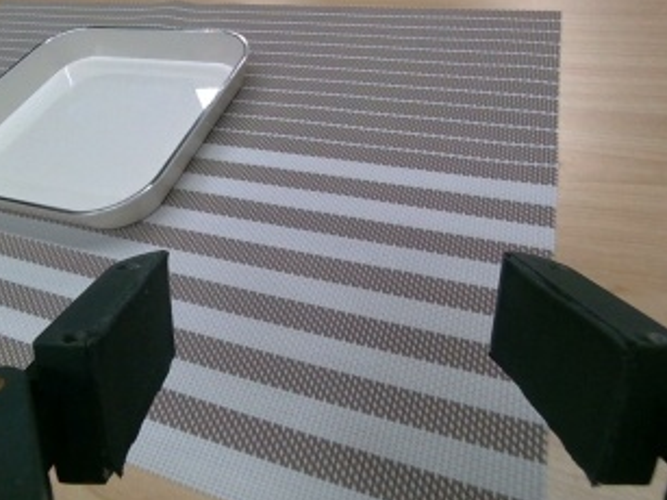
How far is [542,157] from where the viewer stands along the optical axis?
0.215 metres

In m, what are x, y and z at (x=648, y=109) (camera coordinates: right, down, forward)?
(0.144, -0.065, 0.229)

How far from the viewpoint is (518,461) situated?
0.139 meters

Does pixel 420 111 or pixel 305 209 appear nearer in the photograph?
pixel 305 209

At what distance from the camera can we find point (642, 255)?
18.0 centimetres

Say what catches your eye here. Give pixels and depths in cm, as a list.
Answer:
- dish (90, 122): 26.5 cm

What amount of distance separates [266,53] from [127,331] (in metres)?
0.262

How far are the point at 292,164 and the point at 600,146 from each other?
0.137 metres

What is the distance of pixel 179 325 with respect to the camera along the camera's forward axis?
175 mm

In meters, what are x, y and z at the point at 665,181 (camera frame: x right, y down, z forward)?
(0.133, -0.028, 0.201)

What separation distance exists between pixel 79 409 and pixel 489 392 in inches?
4.89

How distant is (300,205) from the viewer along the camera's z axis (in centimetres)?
20.9

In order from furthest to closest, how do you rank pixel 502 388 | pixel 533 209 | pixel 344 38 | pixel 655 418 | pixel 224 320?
pixel 344 38 → pixel 533 209 → pixel 224 320 → pixel 502 388 → pixel 655 418

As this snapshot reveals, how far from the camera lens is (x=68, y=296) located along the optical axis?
18.7cm

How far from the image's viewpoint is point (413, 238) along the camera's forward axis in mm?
193

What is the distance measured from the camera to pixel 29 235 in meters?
0.211

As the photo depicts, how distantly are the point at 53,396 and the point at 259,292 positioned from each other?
119 mm

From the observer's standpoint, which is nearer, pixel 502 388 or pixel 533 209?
pixel 502 388
